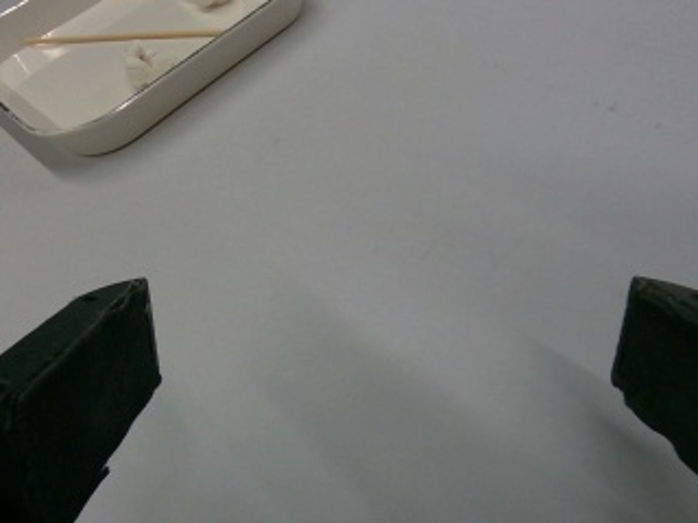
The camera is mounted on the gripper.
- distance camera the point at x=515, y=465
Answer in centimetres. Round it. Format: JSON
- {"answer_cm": 10}
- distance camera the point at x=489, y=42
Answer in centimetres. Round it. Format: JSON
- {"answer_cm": 19}
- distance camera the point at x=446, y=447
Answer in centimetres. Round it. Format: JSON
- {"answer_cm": 11}
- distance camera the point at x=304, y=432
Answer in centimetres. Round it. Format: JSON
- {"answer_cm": 11}
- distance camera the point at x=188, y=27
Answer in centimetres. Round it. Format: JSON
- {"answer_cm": 24}
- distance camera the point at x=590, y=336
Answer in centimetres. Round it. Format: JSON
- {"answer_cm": 12}
